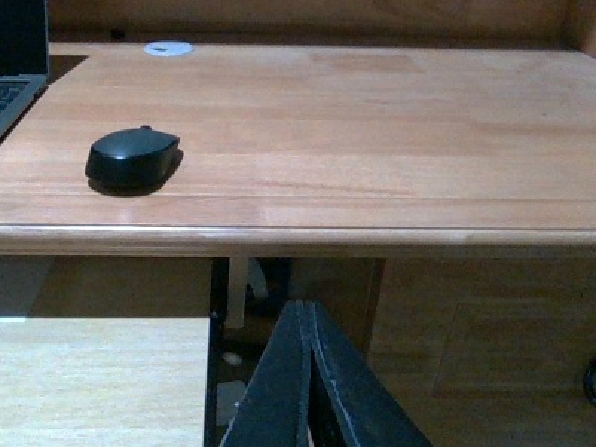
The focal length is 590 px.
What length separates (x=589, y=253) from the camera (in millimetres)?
430

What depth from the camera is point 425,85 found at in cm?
66.6

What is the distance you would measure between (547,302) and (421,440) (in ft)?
1.432

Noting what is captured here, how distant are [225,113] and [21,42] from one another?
0.781ft

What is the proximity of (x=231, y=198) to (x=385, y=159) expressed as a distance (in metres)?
0.144

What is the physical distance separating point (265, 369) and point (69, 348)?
35.3 centimetres

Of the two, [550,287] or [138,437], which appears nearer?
[138,437]

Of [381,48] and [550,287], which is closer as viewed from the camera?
[550,287]

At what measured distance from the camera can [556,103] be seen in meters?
0.637

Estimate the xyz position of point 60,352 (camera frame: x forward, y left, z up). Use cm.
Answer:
(39.1, 16.0, -8.7)

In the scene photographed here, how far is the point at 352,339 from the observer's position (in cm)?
50.2

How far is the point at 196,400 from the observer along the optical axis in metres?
0.369

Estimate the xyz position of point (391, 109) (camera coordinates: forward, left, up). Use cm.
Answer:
(60.1, -9.3, 11.6)

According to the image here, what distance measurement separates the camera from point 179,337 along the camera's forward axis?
1.350 ft

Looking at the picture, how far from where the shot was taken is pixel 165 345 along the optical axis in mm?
405

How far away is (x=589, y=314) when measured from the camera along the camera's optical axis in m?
0.484

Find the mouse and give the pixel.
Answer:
(133, 156)

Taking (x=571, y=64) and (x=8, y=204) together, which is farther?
(x=571, y=64)
